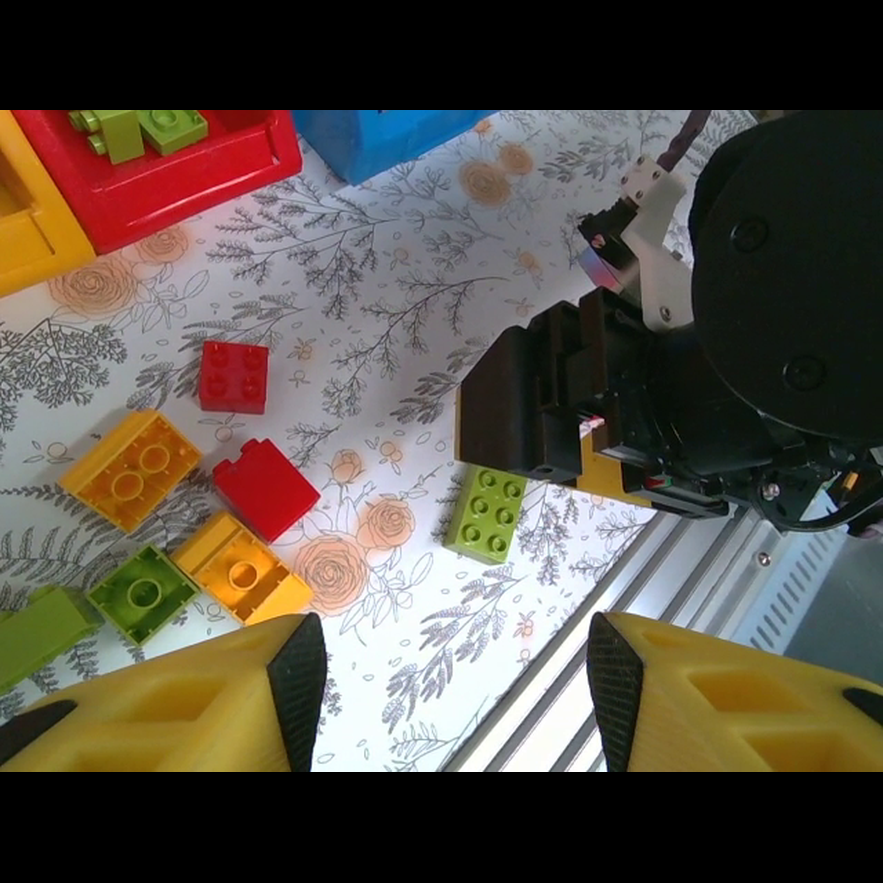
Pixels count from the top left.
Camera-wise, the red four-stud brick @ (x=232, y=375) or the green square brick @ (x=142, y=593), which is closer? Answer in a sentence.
The green square brick is closer.
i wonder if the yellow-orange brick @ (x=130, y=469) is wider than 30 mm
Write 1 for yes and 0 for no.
1
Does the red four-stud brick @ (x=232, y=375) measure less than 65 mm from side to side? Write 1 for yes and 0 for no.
1
